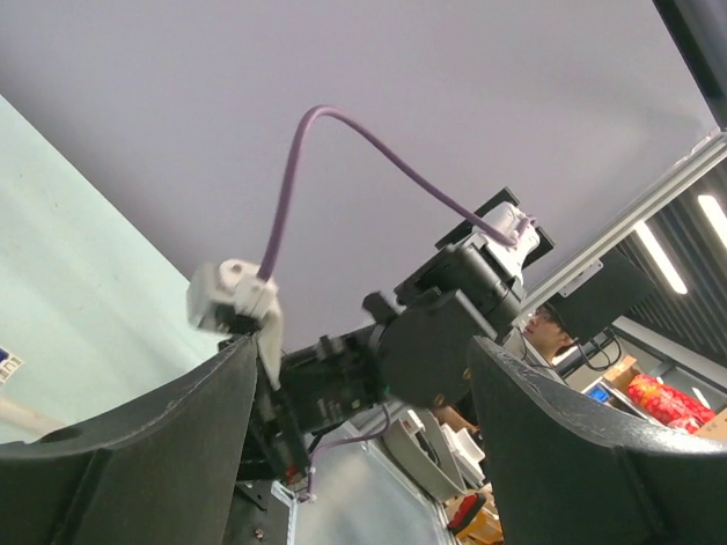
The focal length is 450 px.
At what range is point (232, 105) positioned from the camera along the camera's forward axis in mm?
748

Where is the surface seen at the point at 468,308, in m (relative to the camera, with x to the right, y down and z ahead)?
(0.058, 0.020, 0.249)

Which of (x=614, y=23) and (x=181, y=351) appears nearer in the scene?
(x=181, y=351)

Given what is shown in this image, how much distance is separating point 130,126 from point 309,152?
0.963 feet

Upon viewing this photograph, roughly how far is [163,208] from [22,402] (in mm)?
487

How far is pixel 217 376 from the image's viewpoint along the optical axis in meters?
0.11

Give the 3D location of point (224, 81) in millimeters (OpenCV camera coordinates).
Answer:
(-228, -311, 738)

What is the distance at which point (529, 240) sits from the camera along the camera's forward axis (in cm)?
49.6

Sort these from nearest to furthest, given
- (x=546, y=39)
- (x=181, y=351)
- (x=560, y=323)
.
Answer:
(x=181, y=351) < (x=546, y=39) < (x=560, y=323)

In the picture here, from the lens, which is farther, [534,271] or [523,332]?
[523,332]

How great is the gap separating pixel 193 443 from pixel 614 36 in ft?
3.14

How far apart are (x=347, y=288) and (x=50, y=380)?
0.53 meters

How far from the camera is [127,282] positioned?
1.929 ft

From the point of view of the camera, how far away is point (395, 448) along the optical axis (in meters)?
0.95

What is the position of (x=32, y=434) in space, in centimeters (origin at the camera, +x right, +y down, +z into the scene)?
(-24.6, 12.1, 33.5)

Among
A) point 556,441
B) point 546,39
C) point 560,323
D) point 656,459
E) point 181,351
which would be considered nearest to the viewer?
point 656,459

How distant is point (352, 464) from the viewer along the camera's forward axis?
2.523 ft

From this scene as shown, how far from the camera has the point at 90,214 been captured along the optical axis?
0.63 m

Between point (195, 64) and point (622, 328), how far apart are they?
5.38m

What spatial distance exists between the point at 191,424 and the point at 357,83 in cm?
75.5

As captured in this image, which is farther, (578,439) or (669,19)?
(669,19)

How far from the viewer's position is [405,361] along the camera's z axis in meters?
0.24

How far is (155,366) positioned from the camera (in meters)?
0.51
